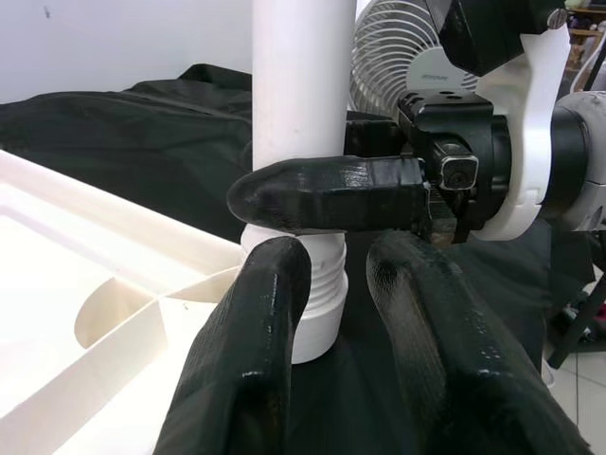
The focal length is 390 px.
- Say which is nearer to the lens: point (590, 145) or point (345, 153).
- point (590, 145)
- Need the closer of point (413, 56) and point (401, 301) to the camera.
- point (401, 301)
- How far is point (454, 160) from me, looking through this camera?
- 127mm
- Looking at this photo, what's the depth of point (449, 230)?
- 133mm
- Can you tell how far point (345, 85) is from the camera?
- 144mm
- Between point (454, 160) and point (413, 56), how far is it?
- 448mm
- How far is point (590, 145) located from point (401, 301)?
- 116mm
